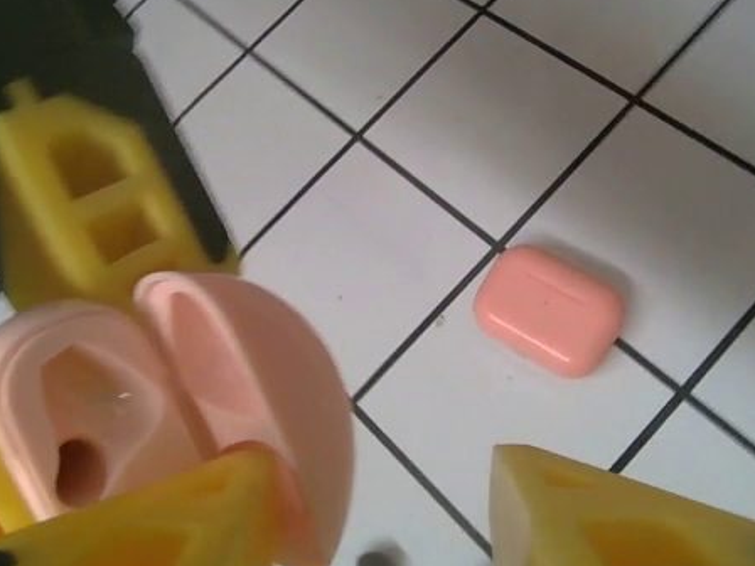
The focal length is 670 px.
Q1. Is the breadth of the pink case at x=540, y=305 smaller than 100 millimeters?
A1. yes

